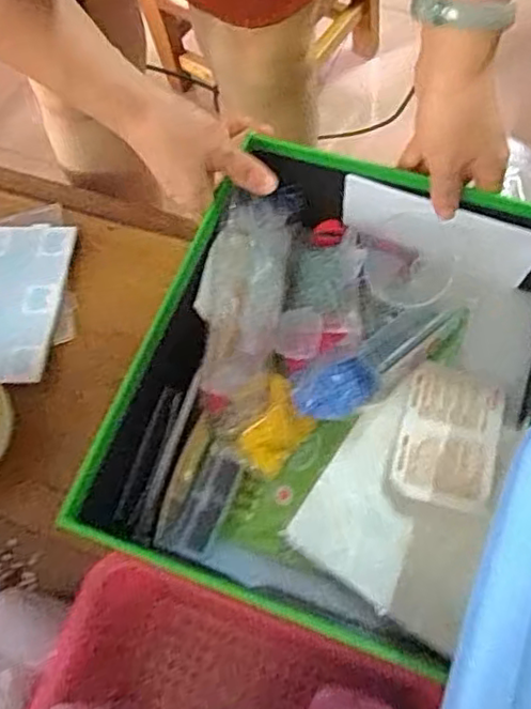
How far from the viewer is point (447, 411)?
1.612 ft

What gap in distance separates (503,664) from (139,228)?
1.485ft

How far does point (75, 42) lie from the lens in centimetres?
36.0

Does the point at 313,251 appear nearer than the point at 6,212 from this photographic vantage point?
Yes

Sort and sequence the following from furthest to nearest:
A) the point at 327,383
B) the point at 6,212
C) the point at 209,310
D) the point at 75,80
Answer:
the point at 6,212 → the point at 327,383 → the point at 209,310 → the point at 75,80

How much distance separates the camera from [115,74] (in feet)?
1.24

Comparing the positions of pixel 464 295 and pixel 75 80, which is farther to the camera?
pixel 464 295

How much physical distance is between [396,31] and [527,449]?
0.97 meters

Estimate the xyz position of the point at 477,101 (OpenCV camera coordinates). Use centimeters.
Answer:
(12.3, -14.7, 36.0)

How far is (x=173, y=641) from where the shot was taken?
1.666 ft

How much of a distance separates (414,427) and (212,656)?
0.20 m

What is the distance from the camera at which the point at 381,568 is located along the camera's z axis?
481 mm

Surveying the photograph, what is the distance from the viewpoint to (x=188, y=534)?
46.6 cm

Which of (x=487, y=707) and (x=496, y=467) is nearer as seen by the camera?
(x=487, y=707)

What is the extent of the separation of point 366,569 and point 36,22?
1.287 feet

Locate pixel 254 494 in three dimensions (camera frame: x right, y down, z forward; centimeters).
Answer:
(-0.5, 9.4, 50.9)

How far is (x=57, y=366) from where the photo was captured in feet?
1.89

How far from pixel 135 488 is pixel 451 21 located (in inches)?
13.55

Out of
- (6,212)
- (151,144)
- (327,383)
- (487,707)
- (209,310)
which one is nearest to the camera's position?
(487,707)

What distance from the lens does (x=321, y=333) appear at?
49.8 centimetres

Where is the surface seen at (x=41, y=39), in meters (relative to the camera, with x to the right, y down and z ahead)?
(-0.116, -0.165, 0.337)

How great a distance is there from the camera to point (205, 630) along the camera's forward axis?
51.0 cm

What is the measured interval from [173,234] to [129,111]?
22.8 cm
